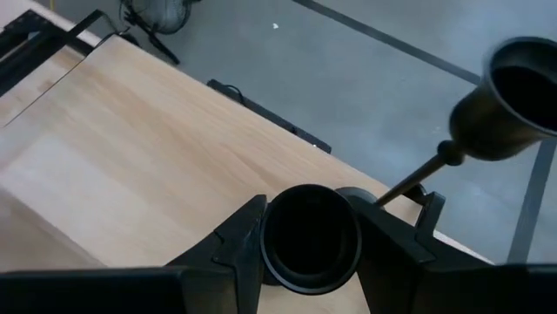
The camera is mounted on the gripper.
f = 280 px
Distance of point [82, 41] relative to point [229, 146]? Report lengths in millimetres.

431 mm

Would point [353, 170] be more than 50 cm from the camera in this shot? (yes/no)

no

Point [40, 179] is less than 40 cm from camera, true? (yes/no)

yes

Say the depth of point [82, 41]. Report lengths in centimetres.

50.7 cm

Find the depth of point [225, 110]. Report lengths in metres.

0.302 m

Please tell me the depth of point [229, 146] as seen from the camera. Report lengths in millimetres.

286 mm

